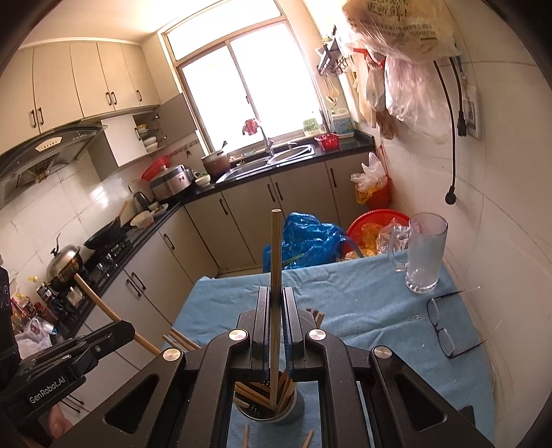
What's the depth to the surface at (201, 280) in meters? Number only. 0.66
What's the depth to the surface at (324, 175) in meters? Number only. 1.27
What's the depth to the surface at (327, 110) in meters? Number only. 1.40
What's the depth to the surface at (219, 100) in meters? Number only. 1.60
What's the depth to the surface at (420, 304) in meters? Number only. 0.33
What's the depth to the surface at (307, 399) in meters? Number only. 0.27
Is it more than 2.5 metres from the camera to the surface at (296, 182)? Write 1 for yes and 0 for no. 0
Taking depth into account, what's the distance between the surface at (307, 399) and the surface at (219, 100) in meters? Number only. 2.10
